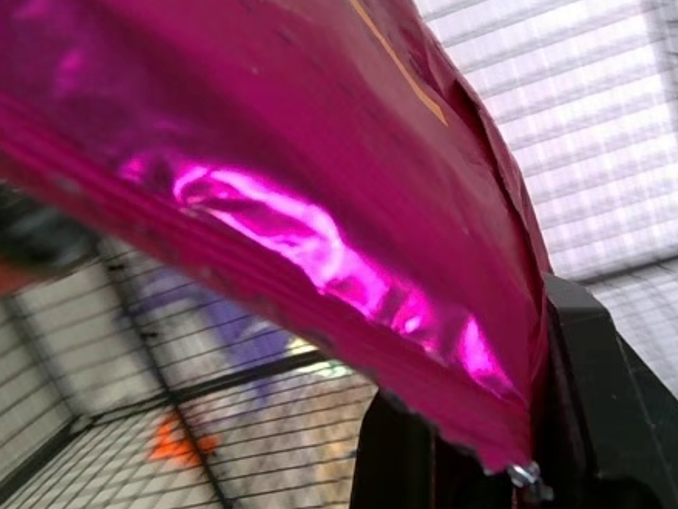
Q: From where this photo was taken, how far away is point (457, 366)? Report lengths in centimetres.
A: 6.1 cm from the camera.
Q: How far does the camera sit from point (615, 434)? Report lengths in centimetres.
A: 6.0 cm.
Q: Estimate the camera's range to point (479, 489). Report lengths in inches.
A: Close to 2.6 in.
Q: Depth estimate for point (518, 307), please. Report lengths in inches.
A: Close to 2.7 in.
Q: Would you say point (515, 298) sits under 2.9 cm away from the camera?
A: nope
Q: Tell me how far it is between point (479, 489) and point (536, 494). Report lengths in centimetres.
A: About 0.6 cm.
